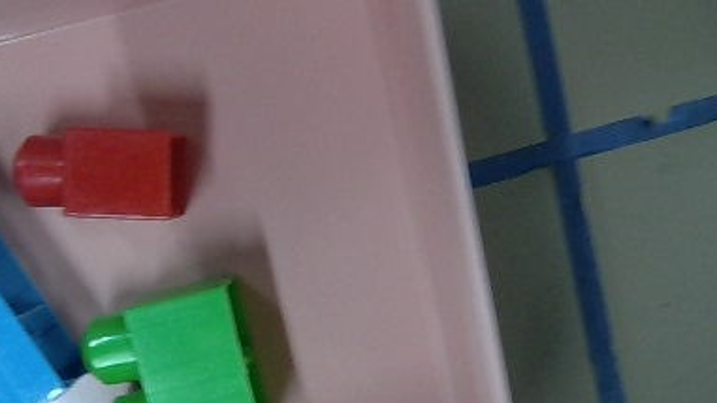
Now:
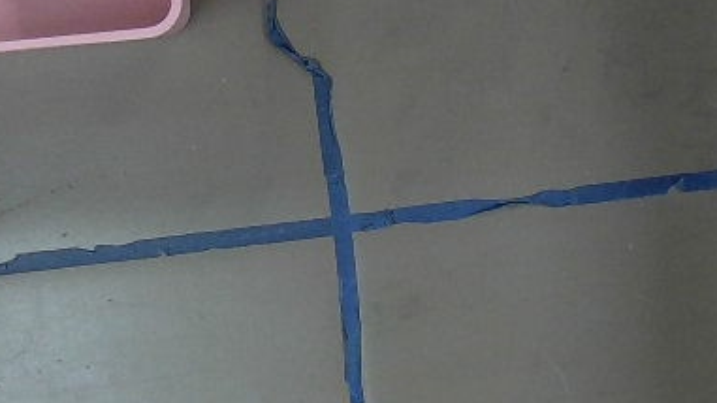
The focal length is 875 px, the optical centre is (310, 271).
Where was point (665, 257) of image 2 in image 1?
out of view
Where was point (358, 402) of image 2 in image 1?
out of view
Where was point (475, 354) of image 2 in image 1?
out of view
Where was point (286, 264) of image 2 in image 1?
out of view
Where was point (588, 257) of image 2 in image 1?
out of view
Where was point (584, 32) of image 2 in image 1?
out of view
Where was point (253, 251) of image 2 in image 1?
out of view
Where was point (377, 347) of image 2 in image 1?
out of view
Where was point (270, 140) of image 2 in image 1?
out of view
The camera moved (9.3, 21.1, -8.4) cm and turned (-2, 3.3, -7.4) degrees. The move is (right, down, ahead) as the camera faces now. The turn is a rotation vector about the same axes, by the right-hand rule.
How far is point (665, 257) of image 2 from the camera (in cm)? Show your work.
Same point in image 1: out of view, so can't triangulate
Estimated depth ≈ 47.0 cm
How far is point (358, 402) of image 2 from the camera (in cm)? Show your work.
Same point in image 1: out of view, so can't triangulate
Estimated depth ≈ 48.5 cm
